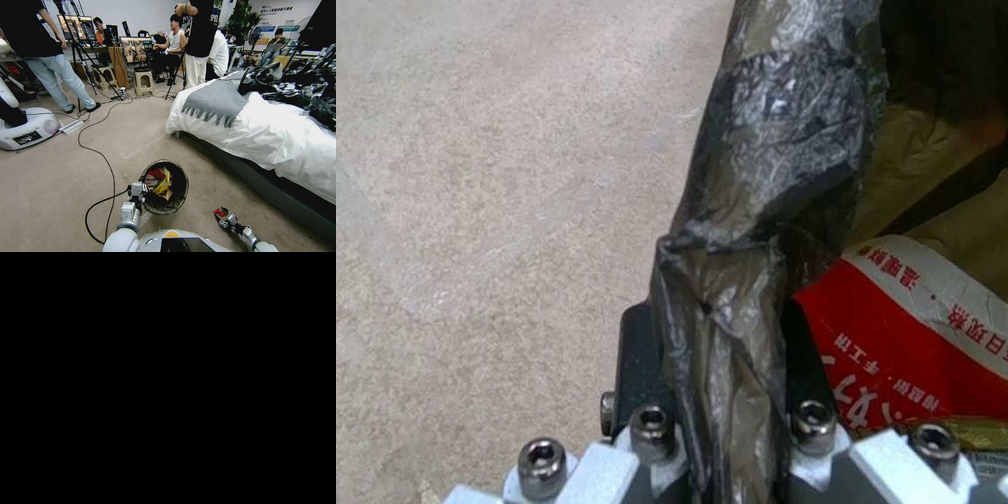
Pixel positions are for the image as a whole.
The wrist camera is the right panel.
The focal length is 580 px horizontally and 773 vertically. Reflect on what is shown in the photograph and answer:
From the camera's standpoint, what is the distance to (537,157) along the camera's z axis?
0.80m

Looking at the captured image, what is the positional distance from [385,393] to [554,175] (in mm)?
299

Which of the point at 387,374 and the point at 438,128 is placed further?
the point at 438,128

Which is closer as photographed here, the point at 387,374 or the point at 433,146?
the point at 387,374

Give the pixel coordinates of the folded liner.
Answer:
(782,165)

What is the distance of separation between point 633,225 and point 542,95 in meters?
0.29

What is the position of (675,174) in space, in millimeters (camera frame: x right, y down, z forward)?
(4, -76, 753)

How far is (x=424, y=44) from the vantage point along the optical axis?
1005 mm

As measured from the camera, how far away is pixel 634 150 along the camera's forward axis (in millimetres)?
789

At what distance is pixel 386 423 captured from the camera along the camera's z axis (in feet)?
1.82

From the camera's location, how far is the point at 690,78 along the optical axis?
891 mm

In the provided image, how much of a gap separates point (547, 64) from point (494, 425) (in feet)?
1.75

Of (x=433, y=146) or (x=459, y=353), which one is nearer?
(x=459, y=353)

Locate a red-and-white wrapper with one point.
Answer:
[908, 331]

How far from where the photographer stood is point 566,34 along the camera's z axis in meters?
1.00

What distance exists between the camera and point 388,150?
0.82m

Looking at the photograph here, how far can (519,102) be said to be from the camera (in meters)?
0.88

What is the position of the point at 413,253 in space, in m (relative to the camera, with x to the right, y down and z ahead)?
(-0.317, 0.001, 0.693)

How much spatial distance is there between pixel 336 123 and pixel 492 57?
0.836ft
